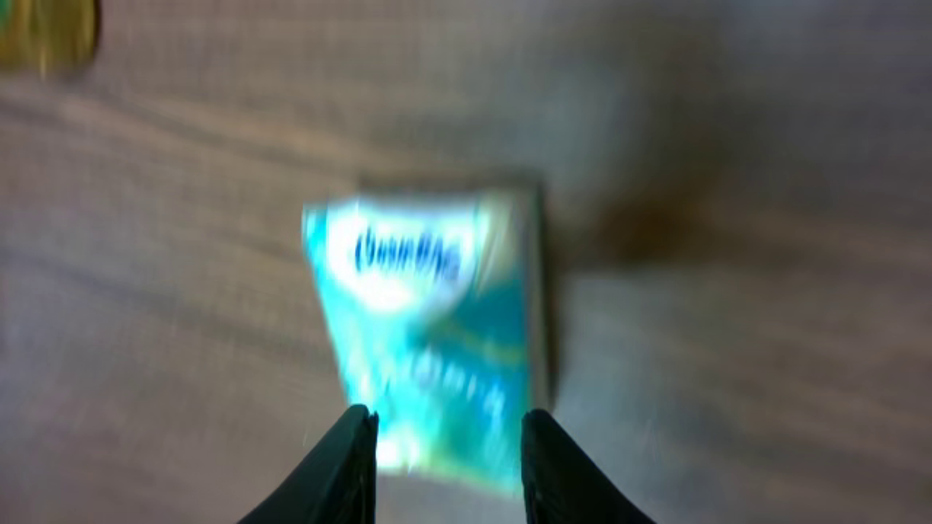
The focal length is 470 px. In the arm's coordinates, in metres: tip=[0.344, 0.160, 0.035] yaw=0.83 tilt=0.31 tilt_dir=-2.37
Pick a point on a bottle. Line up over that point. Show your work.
Bottle: pixel (47, 26)
Going straight down, the gripper lands at: (508, 330)
Gap right in the image ≈ -0.142 m
Gap up in the image ≈ 0.078 m
Image right, in the arm's axes = (cos(yaw), sin(yaw)) = (cos(0.83), sin(0.83)) = (0.675, 0.738)
Image up, in the arm's axes = (-sin(yaw), cos(yaw)) = (-0.738, 0.675)
Move = gap right × image right + gap up × image up = -0.142 × (0.675, 0.738) + 0.078 × (-0.738, 0.675) = (-0.153, -0.052) m
Goal = tip + move = (0.344, 0.160) + (-0.153, -0.052) = (0.191, 0.108) m
Length of the move = √((-0.153)² + (-0.052)²) = 0.162 m
Lined up to begin with (within 0.02 m)? 0.162 ≥ 0.02, so no
